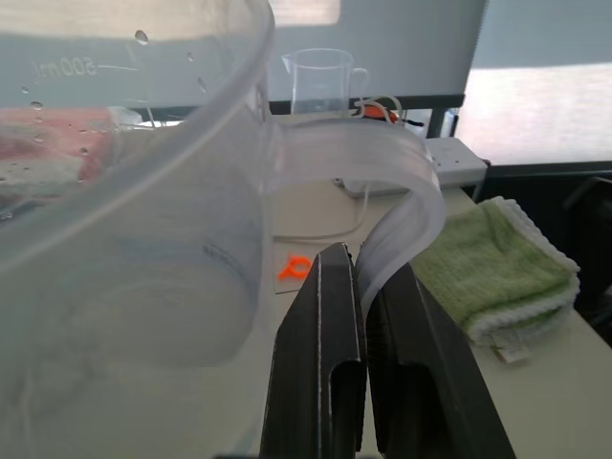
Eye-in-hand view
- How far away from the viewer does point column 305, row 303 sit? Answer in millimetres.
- It's 70 mm away.
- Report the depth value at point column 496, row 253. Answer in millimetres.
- Around 364 mm.
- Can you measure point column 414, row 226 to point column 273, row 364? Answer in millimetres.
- Roughly 36 mm in a straight line.
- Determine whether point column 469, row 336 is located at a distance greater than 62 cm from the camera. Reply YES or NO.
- NO
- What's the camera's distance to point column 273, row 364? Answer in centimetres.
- Approximately 6.3 cm.
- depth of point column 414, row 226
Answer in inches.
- It's about 2.8 in away.
